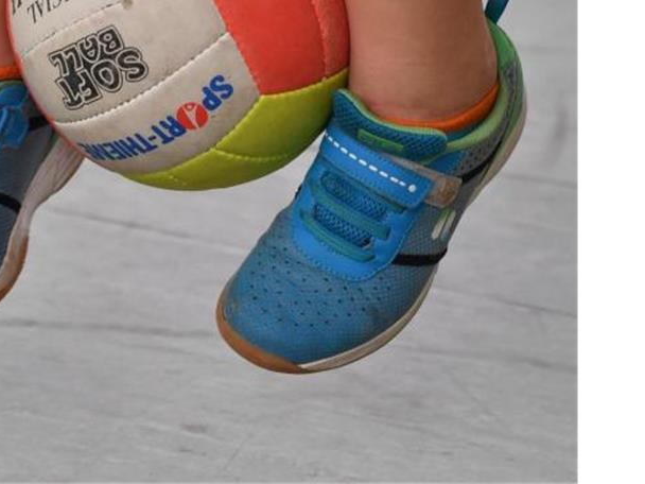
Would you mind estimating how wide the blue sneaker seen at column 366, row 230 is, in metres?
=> Approximately 0.091 m.
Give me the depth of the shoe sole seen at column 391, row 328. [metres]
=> Close to 1.494 m.
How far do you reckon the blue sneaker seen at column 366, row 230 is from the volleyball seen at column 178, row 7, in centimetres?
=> The distance is about 16.3 cm.
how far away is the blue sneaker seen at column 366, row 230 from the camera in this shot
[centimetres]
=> The camera is 146.9 cm from the blue sneaker seen at column 366, row 230.
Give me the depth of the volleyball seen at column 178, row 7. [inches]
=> About 56.9 in from the camera.
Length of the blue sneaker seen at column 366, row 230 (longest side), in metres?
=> I'd guess 0.223 m.
